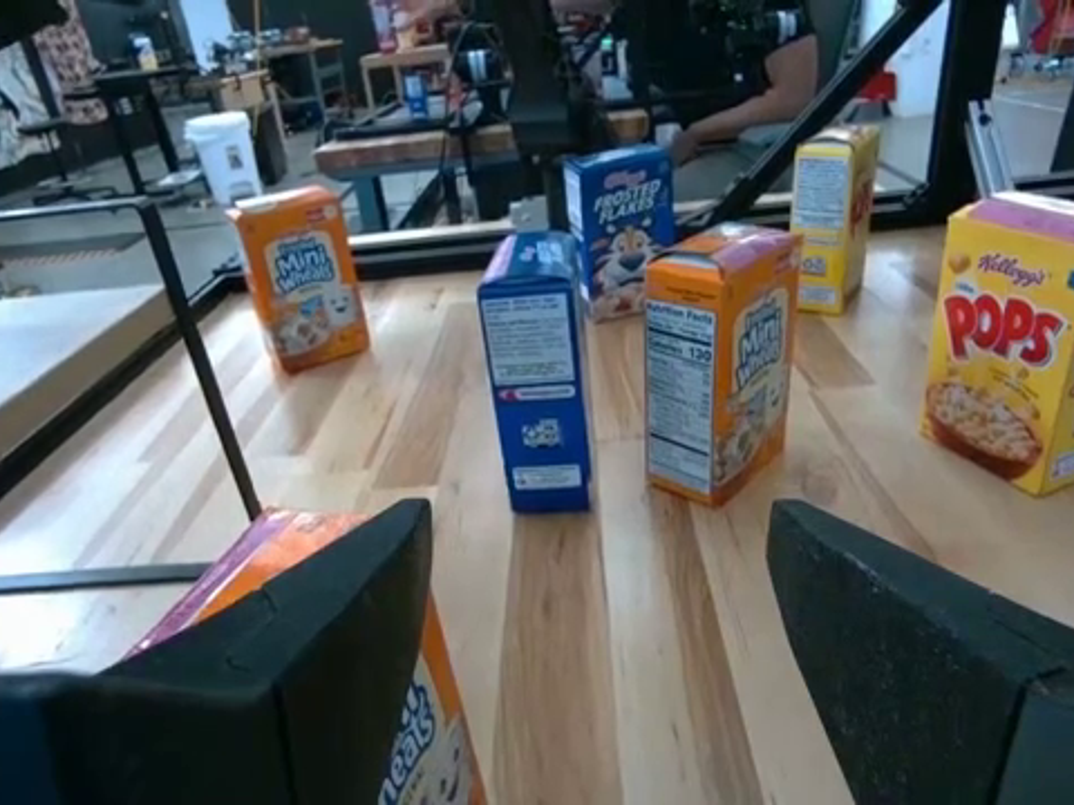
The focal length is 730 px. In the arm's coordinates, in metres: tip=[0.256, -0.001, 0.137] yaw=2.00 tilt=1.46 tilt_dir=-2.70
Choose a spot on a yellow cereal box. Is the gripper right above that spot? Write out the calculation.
Yellow cereal box: pixel (1054, 264)
Spot straight below the gripper: below the image
Offset right in the image ~ 0.200 m
Offset up in the image ~ 0.206 m
Image right, in the arm's axes = (cos(yaw), sin(yaw)) = (cos(2.00), sin(2.00)) = (-0.416, 0.909)
Image up, in the arm's axes = (-sin(yaw), cos(yaw)) = (-0.909, -0.416)
Move = offset right * image right + offset up * image up = 0.200 * (-0.416, 0.909) + 0.206 * (-0.909, -0.416) = (-0.270, 0.096) m
New position = tip + move = (0.256, -0.001) + (-0.270, 0.096) = (-0.014, 0.095) m
Length of the move = sqrt((-0.270)**2 + 0.096**2) = 0.287 m
Lined up (within 0.02 m)? 0.287 >= 0.02, so no
